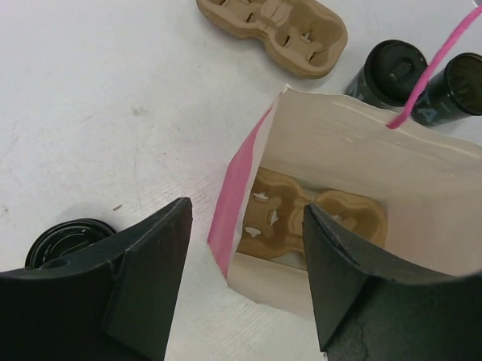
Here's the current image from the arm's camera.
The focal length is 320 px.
**Question:** Which side of the black-lidded coffee cup at pixel (396, 64) is the inner side, facing the brown pulp cup carrier at pixel (303, 36), in the image, left or right? Answer in JSON.
**Answer:** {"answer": "left"}

**Question:** Someone facing the camera is told to glance toward the black lid at pixel (67, 238). With 12 o'clock straight ahead, should they glance nearer 3 o'clock or 9 o'clock? Answer in JSON.
**Answer:** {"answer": "3 o'clock"}

**Question:** If the gripper moved a little to the left in this view, would it get closer to the black lid at pixel (67, 238)? Answer in JSON.
**Answer:** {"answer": "yes"}

**Question:** Suppose the black-lidded coffee cup at pixel (396, 64) is centered in the frame; which way should the camera turn to center the brown pulp cup carrier at pixel (303, 36) instead, left or right? Answer in JSON.
**Answer:** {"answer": "left"}

